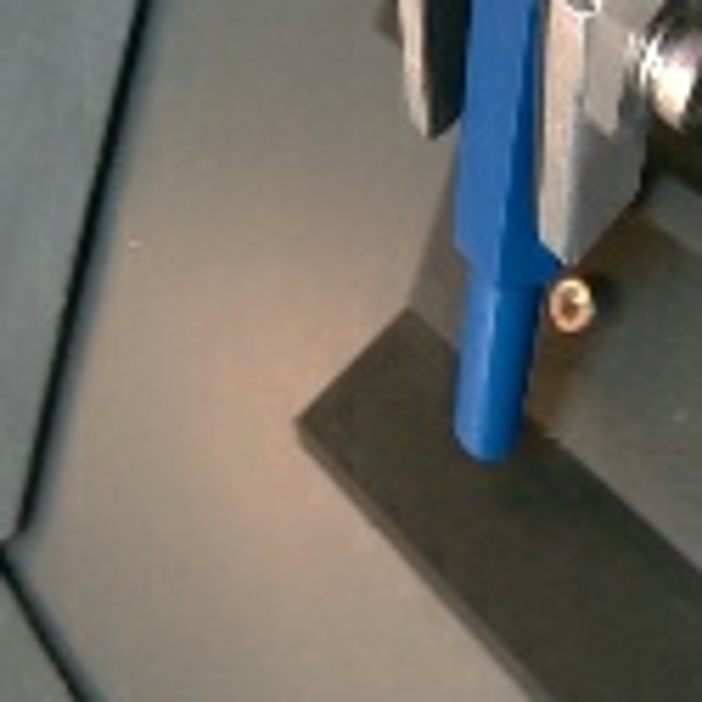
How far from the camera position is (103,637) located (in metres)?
0.349

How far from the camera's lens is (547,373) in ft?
0.689

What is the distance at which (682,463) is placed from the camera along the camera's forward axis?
0.614 ft

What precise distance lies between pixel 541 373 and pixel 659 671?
0.061 m

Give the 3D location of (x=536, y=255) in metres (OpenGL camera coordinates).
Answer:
(0.034, 0.013, -0.157)

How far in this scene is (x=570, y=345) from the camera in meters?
0.206

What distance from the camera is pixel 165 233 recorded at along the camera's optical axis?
12.65 inches

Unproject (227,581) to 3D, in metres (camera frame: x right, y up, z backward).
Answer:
(-0.040, -0.057, -0.302)

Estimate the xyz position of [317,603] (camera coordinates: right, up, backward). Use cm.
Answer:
(-0.9, -5.8, -27.3)

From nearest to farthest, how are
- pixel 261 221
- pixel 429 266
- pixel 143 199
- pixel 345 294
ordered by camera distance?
pixel 429 266 < pixel 345 294 < pixel 261 221 < pixel 143 199

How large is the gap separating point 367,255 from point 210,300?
0.233ft

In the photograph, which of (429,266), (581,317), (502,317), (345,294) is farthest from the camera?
(345,294)

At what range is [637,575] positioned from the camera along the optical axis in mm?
187

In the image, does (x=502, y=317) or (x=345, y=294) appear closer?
(x=502, y=317)

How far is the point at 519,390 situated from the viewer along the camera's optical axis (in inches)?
7.13

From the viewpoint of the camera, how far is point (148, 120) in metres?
0.328

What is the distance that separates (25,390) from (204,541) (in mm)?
99

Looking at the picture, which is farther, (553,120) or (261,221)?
(261,221)

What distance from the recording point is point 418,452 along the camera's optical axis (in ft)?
0.699

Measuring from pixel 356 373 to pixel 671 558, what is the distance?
86mm

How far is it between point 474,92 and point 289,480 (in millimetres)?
156

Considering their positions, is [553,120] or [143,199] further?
[143,199]

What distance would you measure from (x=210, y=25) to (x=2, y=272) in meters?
0.111
